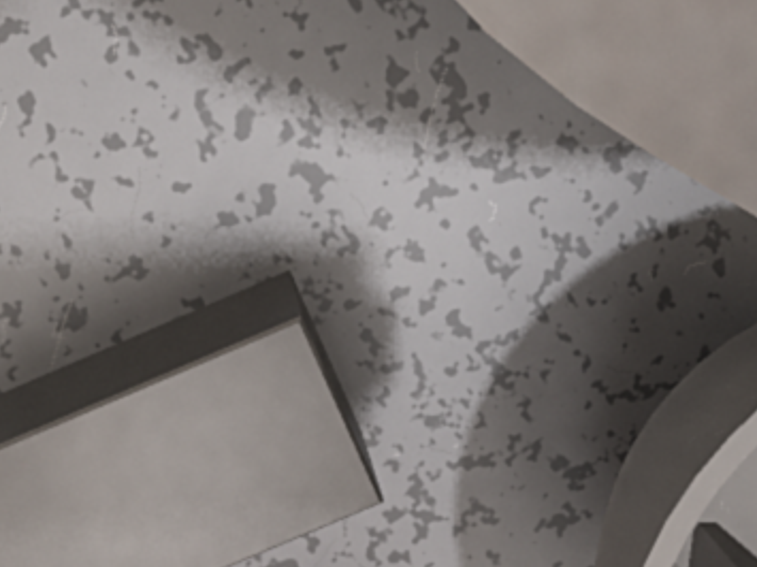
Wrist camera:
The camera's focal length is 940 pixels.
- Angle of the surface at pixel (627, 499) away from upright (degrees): 16
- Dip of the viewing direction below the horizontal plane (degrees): 72
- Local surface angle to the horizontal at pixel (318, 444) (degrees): 0
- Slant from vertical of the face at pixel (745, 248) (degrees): 90
